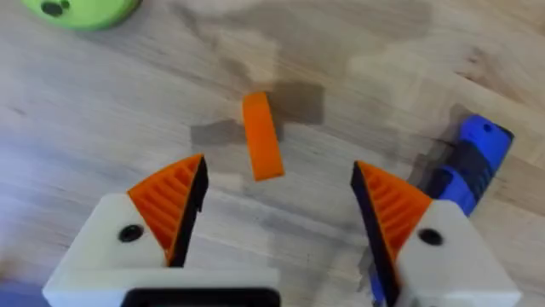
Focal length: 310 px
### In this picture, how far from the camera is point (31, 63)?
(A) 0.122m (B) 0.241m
B

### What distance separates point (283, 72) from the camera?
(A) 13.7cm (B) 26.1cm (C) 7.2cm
B

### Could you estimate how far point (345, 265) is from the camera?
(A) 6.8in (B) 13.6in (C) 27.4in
B

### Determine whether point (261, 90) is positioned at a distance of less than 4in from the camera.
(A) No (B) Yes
A

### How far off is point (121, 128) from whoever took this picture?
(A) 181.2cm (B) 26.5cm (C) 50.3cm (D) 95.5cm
B

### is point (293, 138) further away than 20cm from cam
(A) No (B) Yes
B

